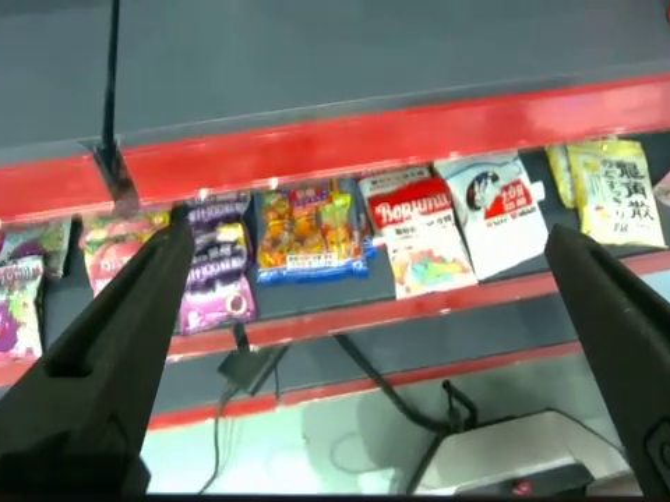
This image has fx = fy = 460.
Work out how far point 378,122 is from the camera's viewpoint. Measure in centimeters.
around 29.7 centimeters
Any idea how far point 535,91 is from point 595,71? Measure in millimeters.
around 42 millimeters
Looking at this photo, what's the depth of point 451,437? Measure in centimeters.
around 102.0 centimeters
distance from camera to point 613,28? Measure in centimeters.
around 32.1 centimeters
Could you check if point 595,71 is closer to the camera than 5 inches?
no
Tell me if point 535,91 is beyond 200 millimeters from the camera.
yes
